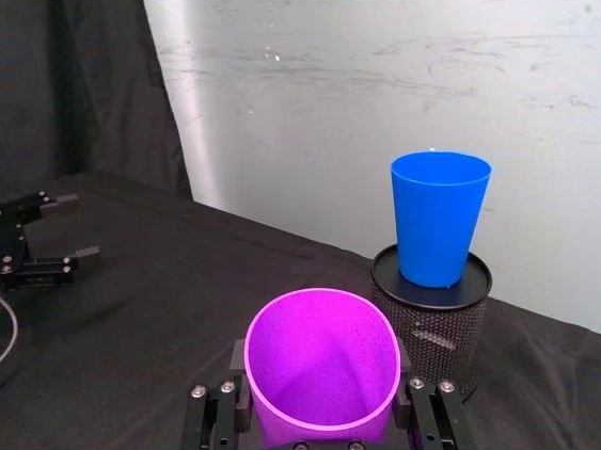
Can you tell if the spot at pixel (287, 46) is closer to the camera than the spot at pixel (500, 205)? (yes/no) no
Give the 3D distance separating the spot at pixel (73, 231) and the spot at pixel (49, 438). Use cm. about 35.7 cm
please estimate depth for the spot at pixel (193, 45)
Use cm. about 92.5 cm
